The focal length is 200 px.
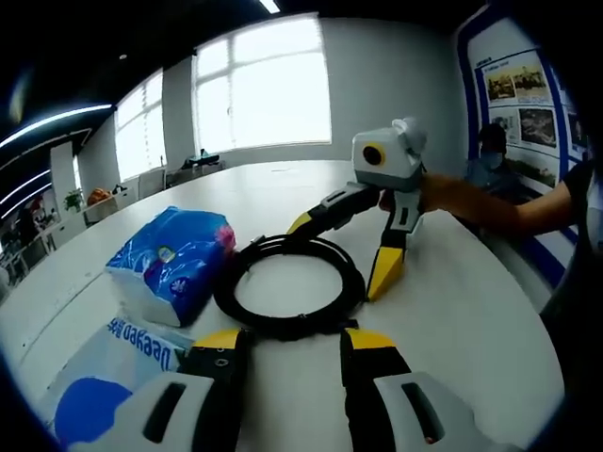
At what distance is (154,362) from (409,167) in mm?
269

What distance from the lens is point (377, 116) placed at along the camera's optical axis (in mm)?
1726

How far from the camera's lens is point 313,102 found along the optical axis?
1.931m

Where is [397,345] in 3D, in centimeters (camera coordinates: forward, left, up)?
(11.5, -7.0, -7.7)

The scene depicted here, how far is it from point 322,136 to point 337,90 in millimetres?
591

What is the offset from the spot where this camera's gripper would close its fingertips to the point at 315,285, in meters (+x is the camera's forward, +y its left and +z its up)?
(0.059, -0.018, 0.005)

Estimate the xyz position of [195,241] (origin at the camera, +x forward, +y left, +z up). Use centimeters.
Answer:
(18.1, 10.4, -0.4)

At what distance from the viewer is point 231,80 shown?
199.1 centimetres

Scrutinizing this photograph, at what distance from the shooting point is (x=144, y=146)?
8.767 feet

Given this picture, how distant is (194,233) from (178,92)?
3505 millimetres

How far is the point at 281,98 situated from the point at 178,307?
8.443ft

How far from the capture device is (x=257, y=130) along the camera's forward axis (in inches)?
89.29

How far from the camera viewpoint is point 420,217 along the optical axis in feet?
0.599

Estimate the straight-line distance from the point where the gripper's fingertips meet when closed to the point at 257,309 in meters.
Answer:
0.048

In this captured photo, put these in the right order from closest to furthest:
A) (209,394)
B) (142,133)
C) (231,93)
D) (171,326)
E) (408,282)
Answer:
(209,394) → (171,326) → (408,282) → (231,93) → (142,133)

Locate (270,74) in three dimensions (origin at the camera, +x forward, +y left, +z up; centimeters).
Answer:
(186.9, 35.5, 205.6)

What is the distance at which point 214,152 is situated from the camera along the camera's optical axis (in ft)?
8.358

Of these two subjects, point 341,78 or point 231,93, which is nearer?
point 341,78

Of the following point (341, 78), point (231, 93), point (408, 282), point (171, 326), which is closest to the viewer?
point (171, 326)

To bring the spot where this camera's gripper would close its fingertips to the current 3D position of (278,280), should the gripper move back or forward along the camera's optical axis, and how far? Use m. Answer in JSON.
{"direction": "forward", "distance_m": 0.070}

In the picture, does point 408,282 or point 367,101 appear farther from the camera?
point 367,101

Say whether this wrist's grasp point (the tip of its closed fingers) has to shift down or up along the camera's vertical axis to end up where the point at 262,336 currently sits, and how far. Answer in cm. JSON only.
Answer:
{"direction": "down", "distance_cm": 2.3}

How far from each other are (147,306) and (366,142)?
26.3 cm

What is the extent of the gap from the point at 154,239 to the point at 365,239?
25.1 cm

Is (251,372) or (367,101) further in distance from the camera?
(367,101)

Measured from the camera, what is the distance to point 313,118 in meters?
2.026

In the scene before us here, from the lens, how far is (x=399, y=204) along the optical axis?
196mm
